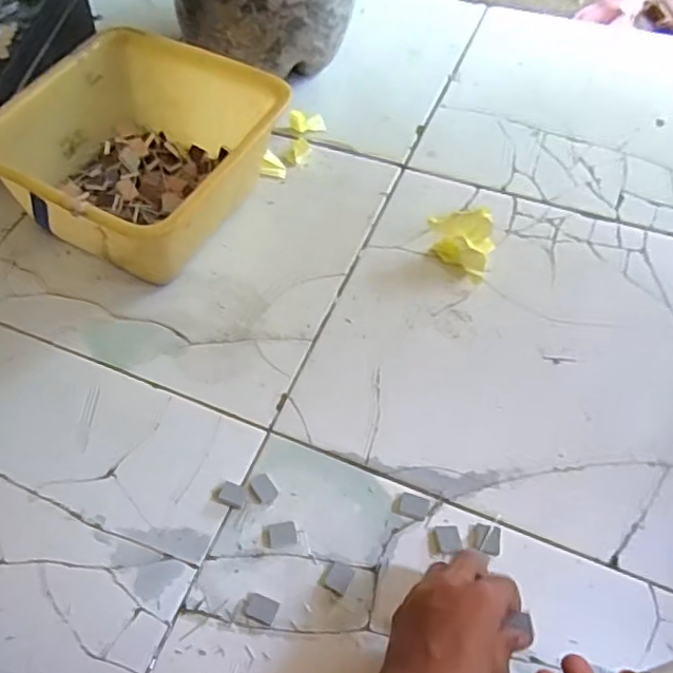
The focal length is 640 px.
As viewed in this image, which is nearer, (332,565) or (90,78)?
(332,565)

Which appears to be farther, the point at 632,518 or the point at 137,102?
the point at 137,102

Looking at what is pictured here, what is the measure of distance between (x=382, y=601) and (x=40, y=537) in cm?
30.1

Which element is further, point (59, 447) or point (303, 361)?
point (303, 361)

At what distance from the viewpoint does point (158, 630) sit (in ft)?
1.615

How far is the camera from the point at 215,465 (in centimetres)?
57.6

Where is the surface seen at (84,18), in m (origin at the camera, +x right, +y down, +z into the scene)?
(-0.325, -0.407, 0.820)

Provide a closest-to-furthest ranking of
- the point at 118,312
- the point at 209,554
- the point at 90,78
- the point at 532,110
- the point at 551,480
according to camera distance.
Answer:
the point at 209,554 → the point at 551,480 → the point at 118,312 → the point at 90,78 → the point at 532,110

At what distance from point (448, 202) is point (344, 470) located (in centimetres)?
36.6

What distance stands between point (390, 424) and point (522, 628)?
0.685ft

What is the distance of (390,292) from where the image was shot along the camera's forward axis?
70.8 cm

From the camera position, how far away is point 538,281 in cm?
72.5

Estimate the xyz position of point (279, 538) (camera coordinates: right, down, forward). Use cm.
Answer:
(-5.0, 17.7, 54.3)

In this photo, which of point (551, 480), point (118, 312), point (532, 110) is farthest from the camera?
point (532, 110)

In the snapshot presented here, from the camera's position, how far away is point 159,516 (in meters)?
0.547

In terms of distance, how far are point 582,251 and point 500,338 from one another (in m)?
0.154

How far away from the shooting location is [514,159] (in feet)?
2.744

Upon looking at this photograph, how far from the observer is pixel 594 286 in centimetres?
72.9

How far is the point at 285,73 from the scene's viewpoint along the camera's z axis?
34.19 inches

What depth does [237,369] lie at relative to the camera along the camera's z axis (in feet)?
2.096

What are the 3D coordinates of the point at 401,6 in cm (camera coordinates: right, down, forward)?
(8.9, -49.4, 104.6)

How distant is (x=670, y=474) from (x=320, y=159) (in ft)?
1.659

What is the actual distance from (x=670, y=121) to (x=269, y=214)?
0.511m
